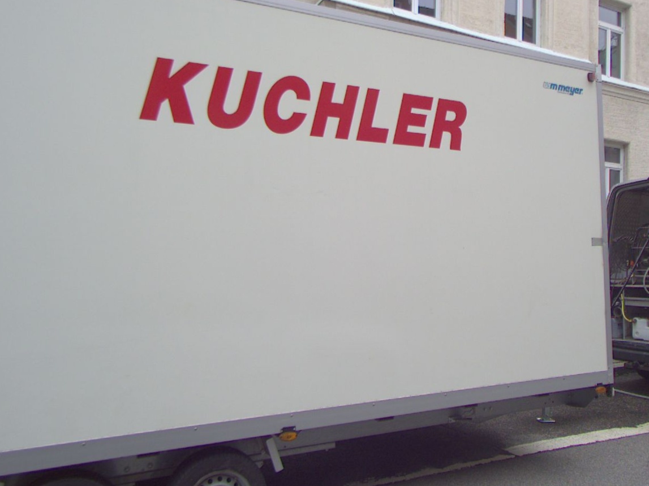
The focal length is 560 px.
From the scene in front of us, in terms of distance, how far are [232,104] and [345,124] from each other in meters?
0.64

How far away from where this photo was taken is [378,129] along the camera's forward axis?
3.32m

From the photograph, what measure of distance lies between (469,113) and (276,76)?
131 centimetres

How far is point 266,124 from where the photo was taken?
3032mm

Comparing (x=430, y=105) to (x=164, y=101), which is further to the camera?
(x=430, y=105)

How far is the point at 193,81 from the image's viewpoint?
2.91 m

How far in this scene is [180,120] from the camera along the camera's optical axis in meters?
2.86

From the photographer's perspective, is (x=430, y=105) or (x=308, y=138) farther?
(x=430, y=105)

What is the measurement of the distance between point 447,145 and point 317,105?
902 mm

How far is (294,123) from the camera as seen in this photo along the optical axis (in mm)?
3099

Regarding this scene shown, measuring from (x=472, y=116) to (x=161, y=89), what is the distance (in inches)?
75.8

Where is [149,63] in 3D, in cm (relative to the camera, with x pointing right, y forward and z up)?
(-86, 282, 85)

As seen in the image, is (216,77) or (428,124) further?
(428,124)

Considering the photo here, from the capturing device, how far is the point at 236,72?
9.83ft

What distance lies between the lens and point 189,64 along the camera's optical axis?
2911mm

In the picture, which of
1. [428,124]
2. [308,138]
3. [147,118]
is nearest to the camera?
[147,118]

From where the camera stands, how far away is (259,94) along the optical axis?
9.94ft

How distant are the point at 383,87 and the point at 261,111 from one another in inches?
30.9

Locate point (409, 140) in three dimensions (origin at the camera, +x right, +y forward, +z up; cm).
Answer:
(52, 339, 60)

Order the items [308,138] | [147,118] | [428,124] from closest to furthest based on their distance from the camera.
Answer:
[147,118] → [308,138] → [428,124]

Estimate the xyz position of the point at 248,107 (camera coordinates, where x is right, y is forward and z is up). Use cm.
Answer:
(-40, 300, 69)

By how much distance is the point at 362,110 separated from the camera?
10.8 feet

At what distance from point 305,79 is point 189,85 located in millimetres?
637
